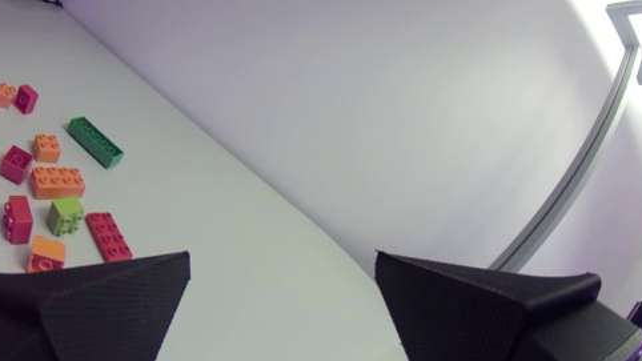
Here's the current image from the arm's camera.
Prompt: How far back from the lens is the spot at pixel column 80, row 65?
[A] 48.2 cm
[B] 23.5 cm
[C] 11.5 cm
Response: [A] 48.2 cm

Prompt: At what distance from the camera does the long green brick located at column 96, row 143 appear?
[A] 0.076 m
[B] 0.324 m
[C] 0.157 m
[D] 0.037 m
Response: [B] 0.324 m

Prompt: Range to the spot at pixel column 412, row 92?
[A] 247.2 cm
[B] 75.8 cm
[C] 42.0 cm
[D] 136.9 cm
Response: [B] 75.8 cm

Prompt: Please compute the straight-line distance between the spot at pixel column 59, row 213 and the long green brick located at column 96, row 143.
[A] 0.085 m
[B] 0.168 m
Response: [B] 0.168 m

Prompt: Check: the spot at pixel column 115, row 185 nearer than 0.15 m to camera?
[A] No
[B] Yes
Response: [A] No

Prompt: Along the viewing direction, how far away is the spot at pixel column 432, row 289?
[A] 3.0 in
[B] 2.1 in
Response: [A] 3.0 in

